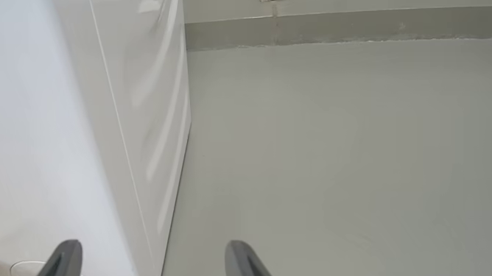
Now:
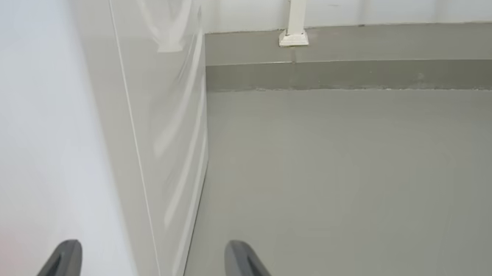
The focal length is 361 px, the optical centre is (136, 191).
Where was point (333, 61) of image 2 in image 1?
[315, 14]
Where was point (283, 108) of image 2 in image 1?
[265, 65]
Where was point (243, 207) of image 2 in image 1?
[226, 163]
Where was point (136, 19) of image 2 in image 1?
out of view
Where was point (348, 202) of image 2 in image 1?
[328, 154]
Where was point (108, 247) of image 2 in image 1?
[89, 198]
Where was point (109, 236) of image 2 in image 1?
[88, 186]
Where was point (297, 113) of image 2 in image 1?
[280, 69]
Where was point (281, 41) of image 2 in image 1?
out of view
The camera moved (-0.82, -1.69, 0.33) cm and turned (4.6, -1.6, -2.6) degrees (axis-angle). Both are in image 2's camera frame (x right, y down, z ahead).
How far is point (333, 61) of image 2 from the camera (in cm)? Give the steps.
Same point in image 1: (315, 14)
Lens distortion: small
Without the rotation = (315, 14) rotated by (-4.6, 1.6, 2.6) degrees = (328, 55)
Shift in y = 55 − 61 = -6 px, too small to triangulate
Depth by eye ≈ 80.1 cm
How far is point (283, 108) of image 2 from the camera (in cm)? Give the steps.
Same point in image 1: (265, 65)
Lens distortion: small
Without the rotation = (265, 65) rotated by (-4.6, 1.6, 2.6) degrees = (278, 102)
Shift in y = 102 − 108 = -6 px, too small to triangulate
Depth by eye ≈ 80.7 cm
